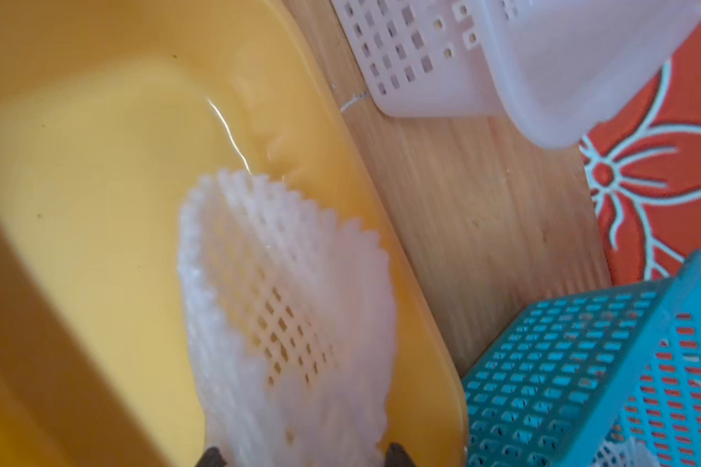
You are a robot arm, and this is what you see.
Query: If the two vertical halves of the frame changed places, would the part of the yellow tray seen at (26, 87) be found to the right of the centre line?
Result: yes
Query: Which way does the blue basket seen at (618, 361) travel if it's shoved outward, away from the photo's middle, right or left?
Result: right
